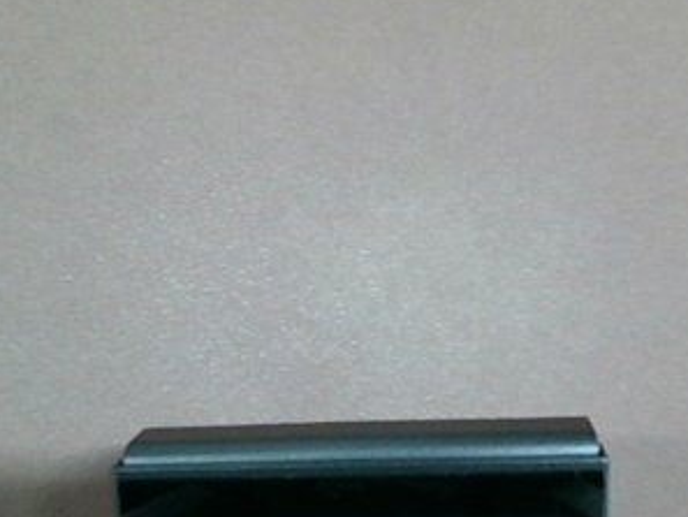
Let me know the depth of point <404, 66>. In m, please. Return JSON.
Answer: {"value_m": 0.190}
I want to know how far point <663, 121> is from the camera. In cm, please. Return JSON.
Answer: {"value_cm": 19.8}
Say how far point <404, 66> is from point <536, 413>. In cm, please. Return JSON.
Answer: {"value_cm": 7.8}
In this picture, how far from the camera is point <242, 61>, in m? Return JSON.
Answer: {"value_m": 0.184}
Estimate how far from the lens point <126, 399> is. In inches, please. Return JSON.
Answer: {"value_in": 6.7}
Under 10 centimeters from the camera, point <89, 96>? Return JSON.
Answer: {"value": false}
